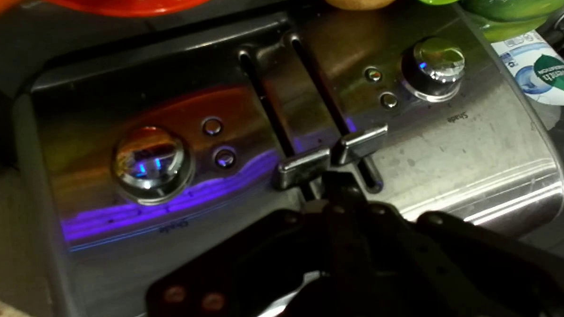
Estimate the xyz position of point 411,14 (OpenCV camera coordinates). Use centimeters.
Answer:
(8.3, -9.2, 22.3)

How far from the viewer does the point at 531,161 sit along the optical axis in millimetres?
199

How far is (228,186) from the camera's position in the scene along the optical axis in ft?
0.54

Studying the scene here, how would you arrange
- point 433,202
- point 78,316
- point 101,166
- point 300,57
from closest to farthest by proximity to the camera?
point 78,316, point 101,166, point 433,202, point 300,57

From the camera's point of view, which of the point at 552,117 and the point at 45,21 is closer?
the point at 45,21

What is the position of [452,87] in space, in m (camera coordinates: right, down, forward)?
(0.099, -0.041, 0.203)

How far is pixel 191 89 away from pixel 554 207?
0.22 metres

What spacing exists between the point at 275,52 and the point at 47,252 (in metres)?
0.15

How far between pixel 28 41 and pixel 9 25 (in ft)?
0.04

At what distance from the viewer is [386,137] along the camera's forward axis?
187 millimetres

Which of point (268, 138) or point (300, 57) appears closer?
point (268, 138)

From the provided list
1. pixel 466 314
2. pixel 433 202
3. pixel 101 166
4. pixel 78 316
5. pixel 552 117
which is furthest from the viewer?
pixel 552 117

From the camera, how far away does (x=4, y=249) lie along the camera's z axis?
0.683 feet

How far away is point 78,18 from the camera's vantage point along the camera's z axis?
17.8 cm

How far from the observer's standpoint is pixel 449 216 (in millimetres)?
122

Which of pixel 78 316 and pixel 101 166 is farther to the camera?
pixel 101 166

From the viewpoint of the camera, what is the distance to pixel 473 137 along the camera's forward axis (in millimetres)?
197

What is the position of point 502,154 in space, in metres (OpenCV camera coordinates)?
(0.124, -0.003, 0.197)

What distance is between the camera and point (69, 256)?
0.14 metres

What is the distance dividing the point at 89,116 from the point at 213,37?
0.08m

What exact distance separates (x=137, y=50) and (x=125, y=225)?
9.6cm

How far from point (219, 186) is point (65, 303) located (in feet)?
0.26

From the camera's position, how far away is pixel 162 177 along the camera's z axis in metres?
0.15
